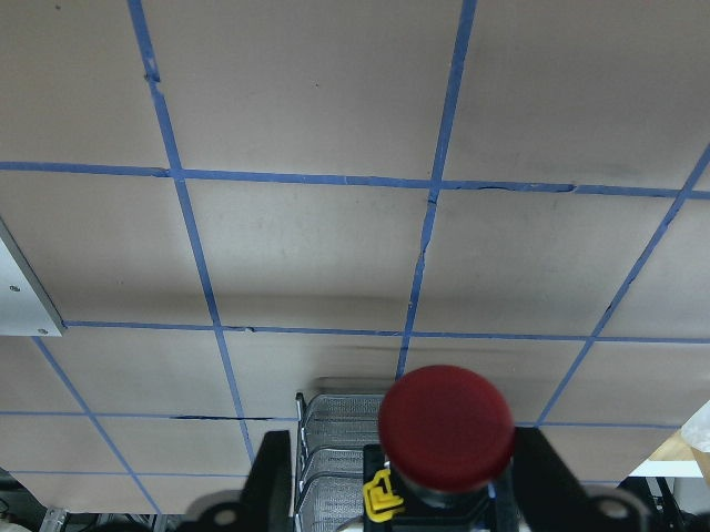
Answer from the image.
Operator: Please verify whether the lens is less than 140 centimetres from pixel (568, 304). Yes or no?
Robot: Yes
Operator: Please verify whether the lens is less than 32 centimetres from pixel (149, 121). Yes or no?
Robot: No
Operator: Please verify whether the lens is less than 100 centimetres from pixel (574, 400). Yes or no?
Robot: Yes
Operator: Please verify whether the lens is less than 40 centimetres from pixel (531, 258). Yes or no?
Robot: No
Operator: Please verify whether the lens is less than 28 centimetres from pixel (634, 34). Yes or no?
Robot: No
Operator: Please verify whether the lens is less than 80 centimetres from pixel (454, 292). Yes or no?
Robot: Yes
